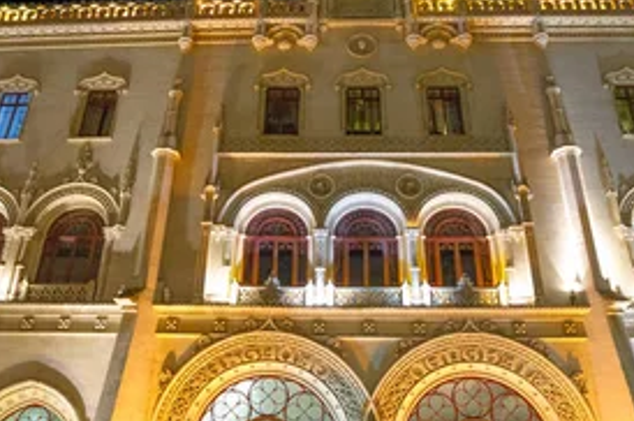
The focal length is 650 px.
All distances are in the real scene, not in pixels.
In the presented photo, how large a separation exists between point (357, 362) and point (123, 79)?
12.6 meters

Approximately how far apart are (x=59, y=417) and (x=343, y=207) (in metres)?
9.81

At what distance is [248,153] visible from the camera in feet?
68.3

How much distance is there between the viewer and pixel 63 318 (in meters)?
18.2

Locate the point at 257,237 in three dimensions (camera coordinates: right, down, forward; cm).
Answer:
(-182, 77, 2000)

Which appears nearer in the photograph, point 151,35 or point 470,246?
point 470,246

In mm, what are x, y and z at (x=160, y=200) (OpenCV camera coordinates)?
(-4692, -353, 19504)

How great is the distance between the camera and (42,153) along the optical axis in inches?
836

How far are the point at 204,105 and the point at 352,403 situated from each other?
1088cm

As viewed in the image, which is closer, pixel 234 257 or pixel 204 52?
pixel 234 257

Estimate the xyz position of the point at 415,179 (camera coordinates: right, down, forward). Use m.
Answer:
(3.06, -1.02, 20.32)

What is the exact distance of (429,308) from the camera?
1782cm

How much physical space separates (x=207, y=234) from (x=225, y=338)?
3.29 m

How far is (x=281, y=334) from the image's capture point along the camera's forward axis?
57.9 ft

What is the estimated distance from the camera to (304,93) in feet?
73.1

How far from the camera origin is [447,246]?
19761mm

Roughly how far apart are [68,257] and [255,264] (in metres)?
5.68

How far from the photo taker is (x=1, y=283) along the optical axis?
1892 cm

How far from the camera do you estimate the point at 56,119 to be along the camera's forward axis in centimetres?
2192

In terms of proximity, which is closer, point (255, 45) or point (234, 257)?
point (234, 257)

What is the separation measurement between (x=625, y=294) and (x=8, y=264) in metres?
17.6
